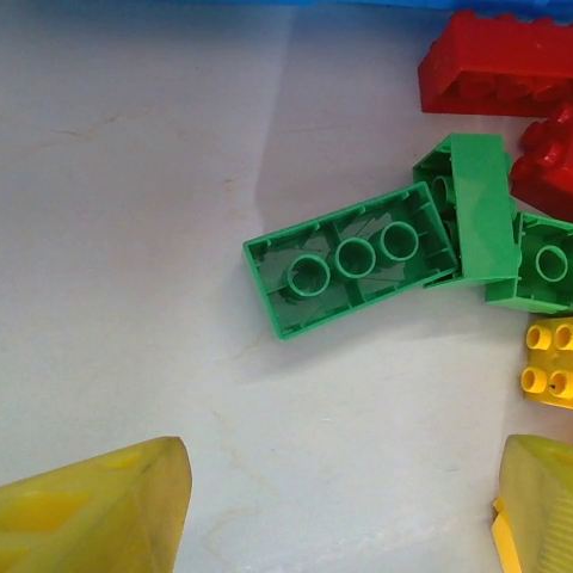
1. To check whether a tray fits between them, you run a ruler from the upside-down green brick at (349, 256) toward the red bricks at (516, 61). Which way in the picture does it point, right or left?
right
2. Would the test x < width / 2 evaluate to true for the red bricks at (516, 61)?
no
